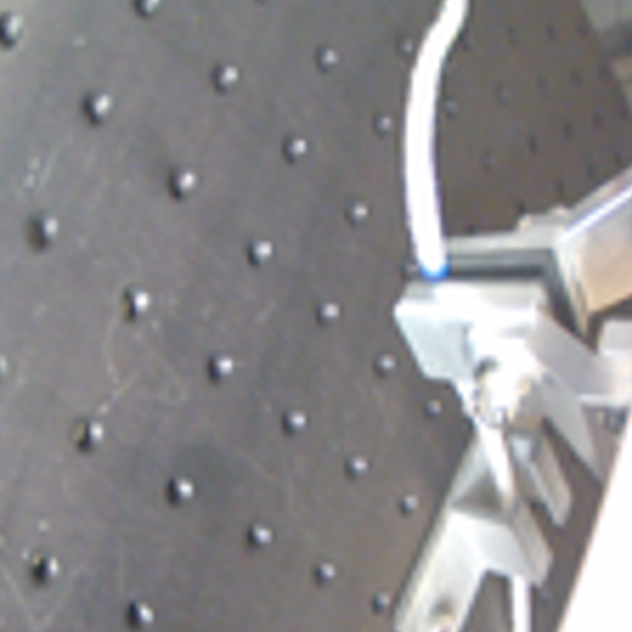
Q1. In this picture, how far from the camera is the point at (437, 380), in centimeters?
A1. 19.2cm

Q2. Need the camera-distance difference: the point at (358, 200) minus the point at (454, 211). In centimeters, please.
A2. -2.6cm

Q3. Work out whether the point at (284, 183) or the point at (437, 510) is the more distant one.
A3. The point at (437, 510)

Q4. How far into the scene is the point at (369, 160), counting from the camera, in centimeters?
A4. 17.6cm

